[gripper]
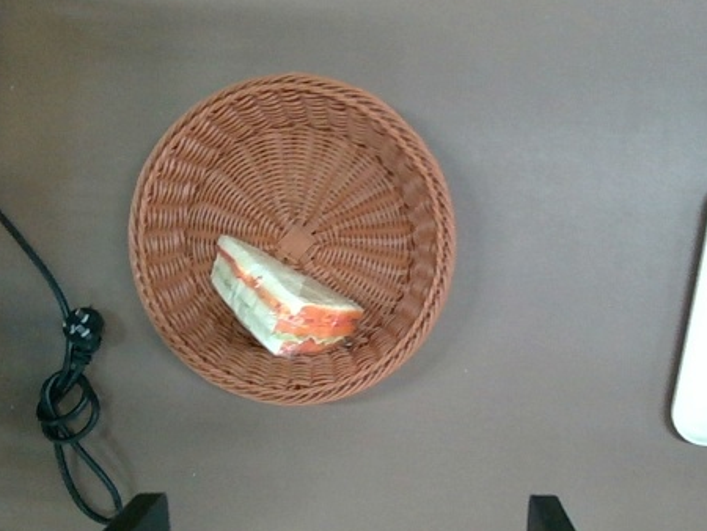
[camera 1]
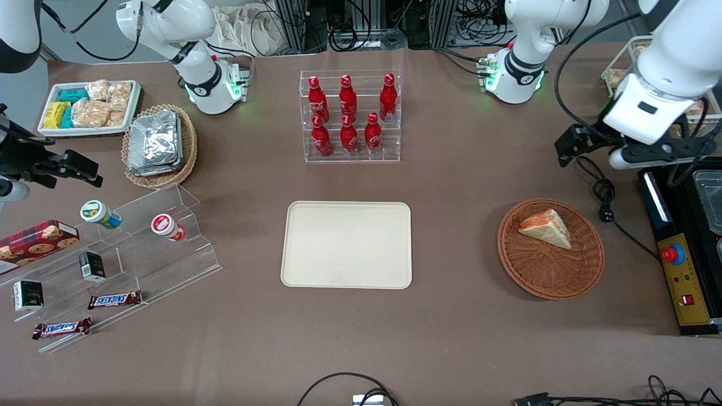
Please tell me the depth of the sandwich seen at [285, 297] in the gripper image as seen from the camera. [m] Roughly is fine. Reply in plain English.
The depth is 0.49 m.
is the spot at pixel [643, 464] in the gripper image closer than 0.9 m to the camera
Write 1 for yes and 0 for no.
1
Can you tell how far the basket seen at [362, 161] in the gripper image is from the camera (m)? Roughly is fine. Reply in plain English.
Roughly 0.58 m from the viewpoint.
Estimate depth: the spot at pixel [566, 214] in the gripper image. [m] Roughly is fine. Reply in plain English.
Estimated at 0.57 m.
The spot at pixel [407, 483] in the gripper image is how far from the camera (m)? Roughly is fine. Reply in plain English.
I'd estimate 0.60 m.
